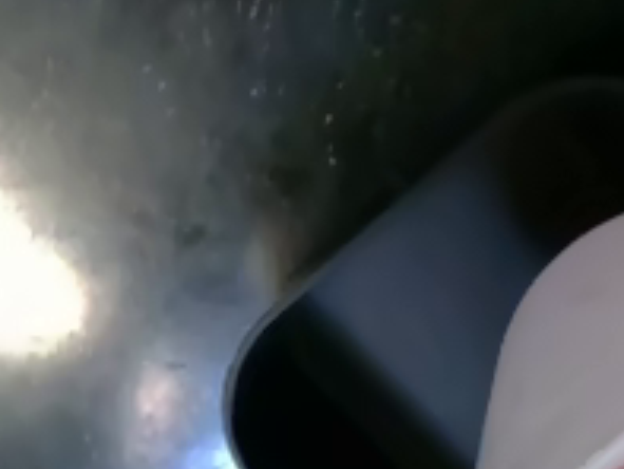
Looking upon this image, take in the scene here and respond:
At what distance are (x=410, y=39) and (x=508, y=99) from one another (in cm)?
2.2

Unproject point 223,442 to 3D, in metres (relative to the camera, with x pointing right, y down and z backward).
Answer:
(-0.017, 0.041, -0.203)

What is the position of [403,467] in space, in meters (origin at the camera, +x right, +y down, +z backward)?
(0.019, 0.047, -0.204)

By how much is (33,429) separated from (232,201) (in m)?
0.06

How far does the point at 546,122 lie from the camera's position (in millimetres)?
192

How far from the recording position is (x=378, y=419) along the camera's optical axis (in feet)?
0.67

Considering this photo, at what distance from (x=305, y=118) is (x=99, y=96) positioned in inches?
1.44

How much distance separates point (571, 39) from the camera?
7.48 inches

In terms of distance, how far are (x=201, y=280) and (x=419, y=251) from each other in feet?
0.14

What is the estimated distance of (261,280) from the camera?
19.6 cm

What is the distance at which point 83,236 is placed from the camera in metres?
0.19

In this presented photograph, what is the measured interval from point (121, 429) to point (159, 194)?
4.7 cm

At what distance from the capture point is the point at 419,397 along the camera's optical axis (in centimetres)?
20.2

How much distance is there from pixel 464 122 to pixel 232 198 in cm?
4.5

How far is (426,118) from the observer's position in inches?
7.54

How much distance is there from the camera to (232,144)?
0.623ft

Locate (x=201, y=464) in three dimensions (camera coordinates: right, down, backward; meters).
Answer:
(-0.021, 0.045, -0.204)

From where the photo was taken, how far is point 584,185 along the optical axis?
0.634 feet
